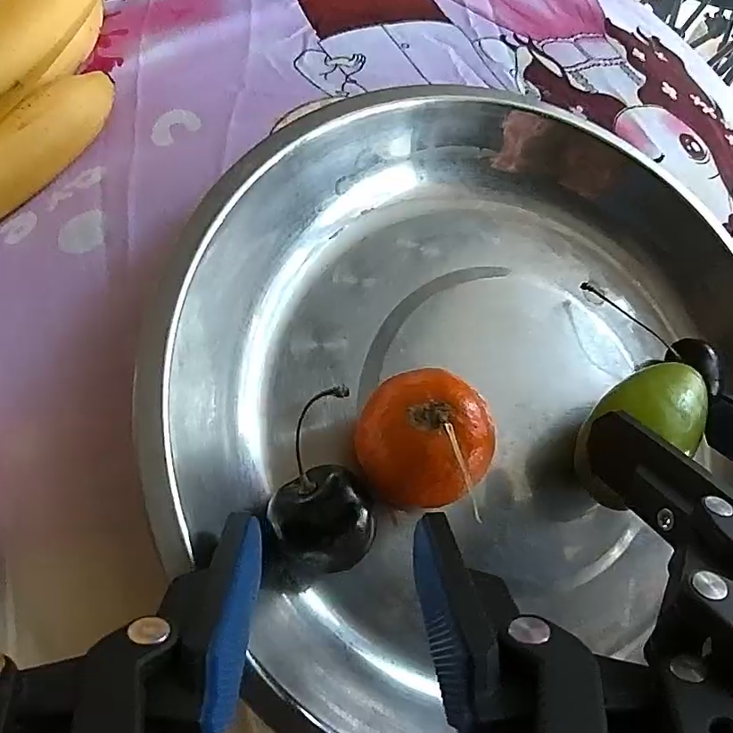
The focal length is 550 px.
Of the pair the green fruit at (664, 398) and the round steel bowl, the one farther out is the round steel bowl.
The span of the tangerine at (407, 458) from edge to edge is 3.7 centimetres.
The actual distance between the green fruit at (664, 398) and the round steel bowl at (391, 233) is close to 10.8 centimetres.
